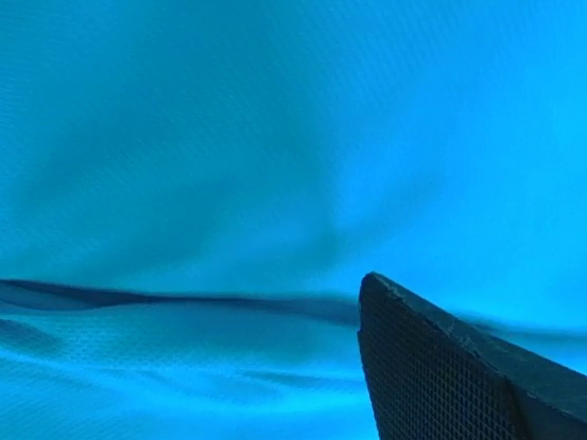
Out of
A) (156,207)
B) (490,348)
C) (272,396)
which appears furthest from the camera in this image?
(272,396)

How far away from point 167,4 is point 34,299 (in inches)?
2.90

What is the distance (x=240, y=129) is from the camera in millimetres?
146

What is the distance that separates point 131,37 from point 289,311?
8.8 cm

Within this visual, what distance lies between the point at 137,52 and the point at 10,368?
8.4 centimetres

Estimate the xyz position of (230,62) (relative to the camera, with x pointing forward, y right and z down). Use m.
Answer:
(0.136, -0.013, -0.031)

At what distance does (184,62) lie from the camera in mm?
132

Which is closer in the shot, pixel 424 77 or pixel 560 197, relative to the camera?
pixel 424 77

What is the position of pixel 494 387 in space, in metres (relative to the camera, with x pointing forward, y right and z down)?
(0.094, 0.025, 0.021)

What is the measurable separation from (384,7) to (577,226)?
93mm

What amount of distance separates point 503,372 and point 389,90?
73mm

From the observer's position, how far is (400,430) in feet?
0.415

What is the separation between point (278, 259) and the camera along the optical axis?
17.2 cm

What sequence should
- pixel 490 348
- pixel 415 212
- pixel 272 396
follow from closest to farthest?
pixel 490 348 → pixel 415 212 → pixel 272 396

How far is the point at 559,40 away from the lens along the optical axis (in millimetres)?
161

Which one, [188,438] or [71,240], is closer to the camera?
[71,240]

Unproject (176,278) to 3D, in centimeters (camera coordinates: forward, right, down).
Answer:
(16.6, -2.9, 1.4)

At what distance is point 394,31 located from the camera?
14.4cm

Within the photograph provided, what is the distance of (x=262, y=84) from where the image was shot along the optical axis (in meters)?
0.141

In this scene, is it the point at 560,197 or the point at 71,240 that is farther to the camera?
the point at 560,197

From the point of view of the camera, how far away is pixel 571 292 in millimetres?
217

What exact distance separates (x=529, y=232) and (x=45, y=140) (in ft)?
0.423

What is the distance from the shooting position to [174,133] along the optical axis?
141 millimetres
